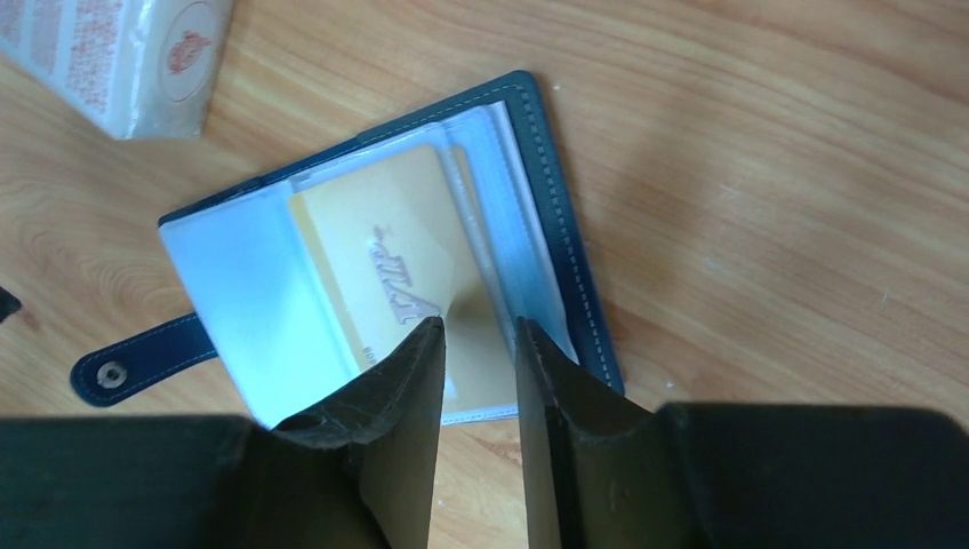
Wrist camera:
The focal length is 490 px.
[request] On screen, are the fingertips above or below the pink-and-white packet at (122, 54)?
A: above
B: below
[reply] B
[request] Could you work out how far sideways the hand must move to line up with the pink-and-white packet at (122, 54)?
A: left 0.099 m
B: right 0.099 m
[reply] A
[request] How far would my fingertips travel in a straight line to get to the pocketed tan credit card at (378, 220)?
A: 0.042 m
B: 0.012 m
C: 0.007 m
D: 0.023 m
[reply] A
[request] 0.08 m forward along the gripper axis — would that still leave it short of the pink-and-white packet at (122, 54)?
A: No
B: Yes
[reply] A
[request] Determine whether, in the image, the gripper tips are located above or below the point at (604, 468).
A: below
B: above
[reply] B
